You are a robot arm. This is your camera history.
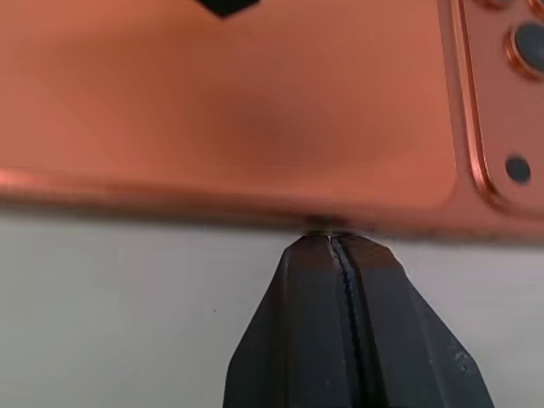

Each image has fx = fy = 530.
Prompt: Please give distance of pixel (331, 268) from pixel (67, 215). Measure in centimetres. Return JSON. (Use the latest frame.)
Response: {"answer_cm": 4.4}

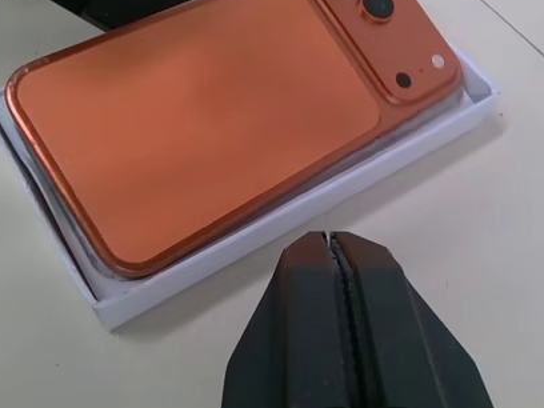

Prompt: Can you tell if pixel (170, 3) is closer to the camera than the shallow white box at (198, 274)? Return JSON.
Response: {"answer": false}

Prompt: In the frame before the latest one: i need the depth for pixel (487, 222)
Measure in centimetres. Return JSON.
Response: {"answer_cm": 10.3}

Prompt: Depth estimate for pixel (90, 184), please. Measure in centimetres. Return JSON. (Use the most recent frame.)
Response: {"answer_cm": 15.7}

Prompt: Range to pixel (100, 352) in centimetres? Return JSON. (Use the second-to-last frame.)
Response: {"answer_cm": 8.7}

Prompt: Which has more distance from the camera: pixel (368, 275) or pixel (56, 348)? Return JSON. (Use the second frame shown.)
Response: {"answer": "pixel (56, 348)"}

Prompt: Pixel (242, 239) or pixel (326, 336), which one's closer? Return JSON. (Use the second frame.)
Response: {"answer": "pixel (326, 336)"}

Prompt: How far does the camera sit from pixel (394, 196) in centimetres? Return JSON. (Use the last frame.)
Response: {"answer_cm": 20.4}

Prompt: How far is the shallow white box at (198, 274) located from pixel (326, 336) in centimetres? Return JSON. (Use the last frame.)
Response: {"answer_cm": 11.1}

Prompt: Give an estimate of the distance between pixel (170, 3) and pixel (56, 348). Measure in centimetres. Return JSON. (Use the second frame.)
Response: {"answer_cm": 13.0}

